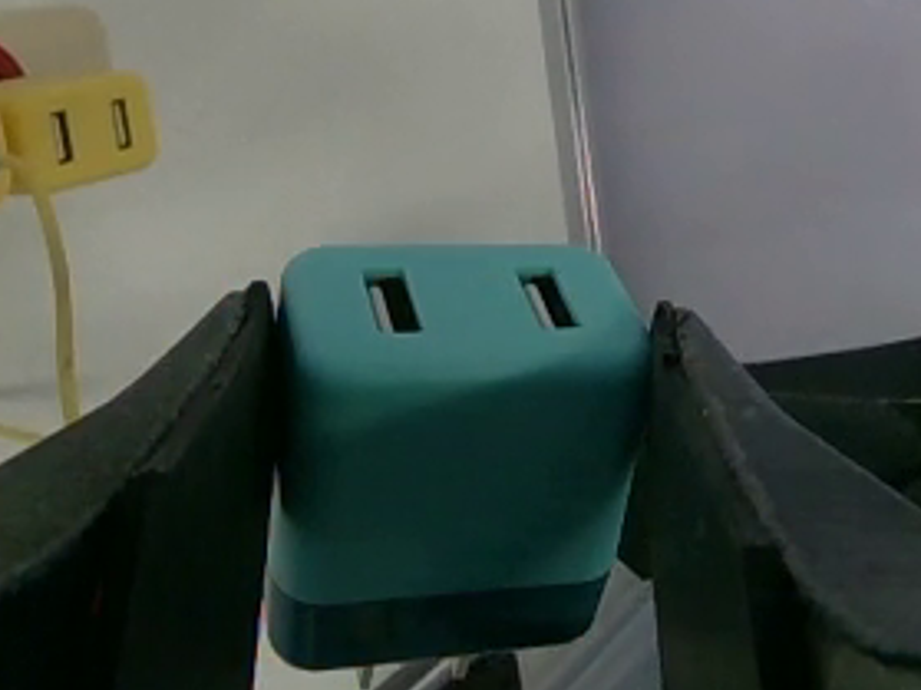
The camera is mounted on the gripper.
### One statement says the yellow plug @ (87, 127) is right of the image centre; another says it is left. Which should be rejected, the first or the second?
The first.

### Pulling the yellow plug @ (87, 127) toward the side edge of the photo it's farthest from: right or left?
Right.

